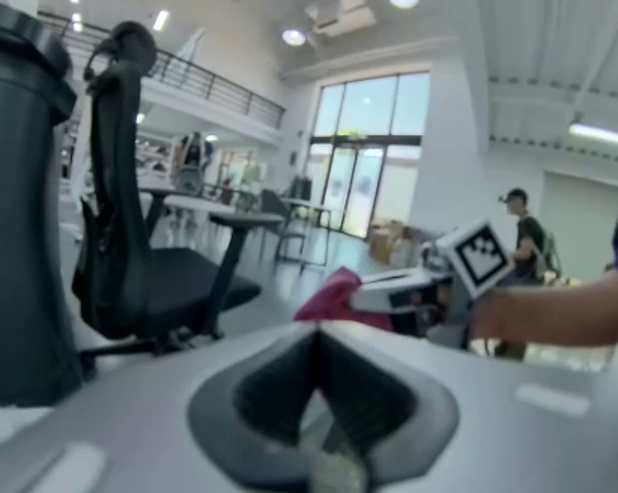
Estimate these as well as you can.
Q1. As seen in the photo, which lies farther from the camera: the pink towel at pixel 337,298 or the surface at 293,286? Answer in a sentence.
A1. Comparing the surface at 293,286 and the pink towel at pixel 337,298, the more distant object is the surface at 293,286.

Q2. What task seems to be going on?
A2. Handling a cloth with a gripper

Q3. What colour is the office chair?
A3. Black

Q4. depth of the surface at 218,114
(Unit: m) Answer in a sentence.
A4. Measured from the camera, the surface at 218,114 is 4.77 metres away.

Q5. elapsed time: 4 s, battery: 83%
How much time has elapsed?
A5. 4 seconds have elapsed.

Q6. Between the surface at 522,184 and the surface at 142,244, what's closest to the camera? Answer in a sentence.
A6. Of the surface at 522,184 and the surface at 142,244, the lower depth value goes to the surface at 142,244.

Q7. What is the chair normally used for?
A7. Sitting on

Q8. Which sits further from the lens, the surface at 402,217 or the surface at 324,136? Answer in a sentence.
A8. Of the surface at 324,136 and the surface at 402,217, the camera is farther from the surface at 324,136.

